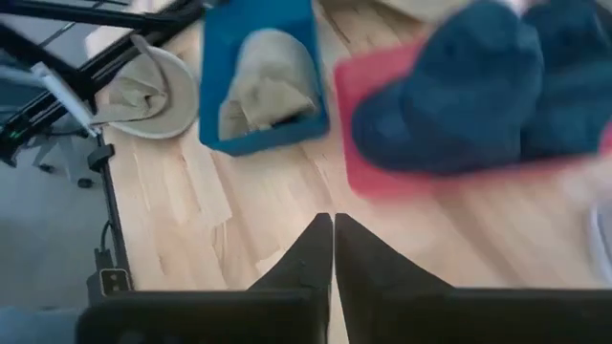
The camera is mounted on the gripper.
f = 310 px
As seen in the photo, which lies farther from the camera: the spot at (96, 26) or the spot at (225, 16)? The spot at (96, 26).
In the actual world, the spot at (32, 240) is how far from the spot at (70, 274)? ~40.7 cm.
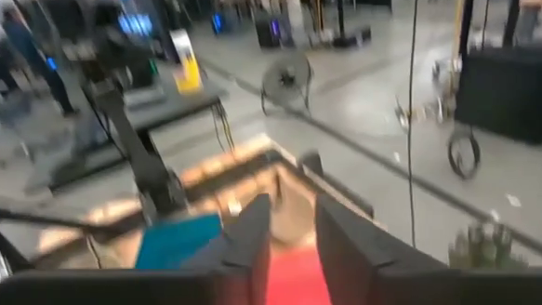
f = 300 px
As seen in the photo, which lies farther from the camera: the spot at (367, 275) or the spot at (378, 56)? The spot at (378, 56).
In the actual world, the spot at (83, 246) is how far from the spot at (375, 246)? ~90.9 cm.
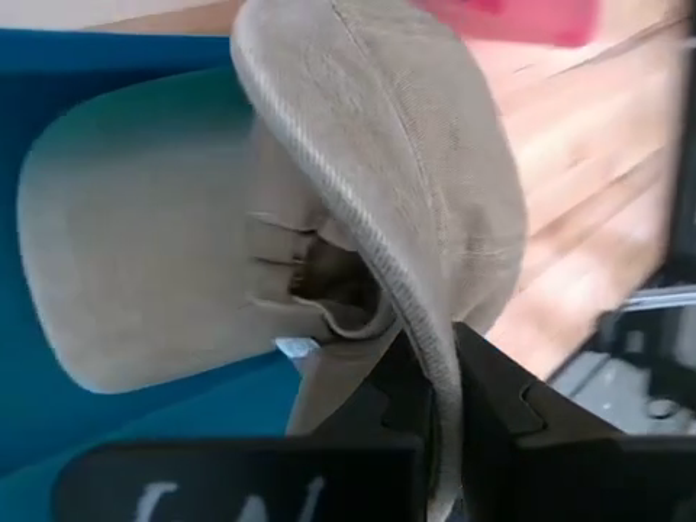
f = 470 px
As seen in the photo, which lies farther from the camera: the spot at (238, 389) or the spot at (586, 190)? The spot at (586, 190).
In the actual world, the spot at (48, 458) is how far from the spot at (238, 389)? ~8.4 cm.
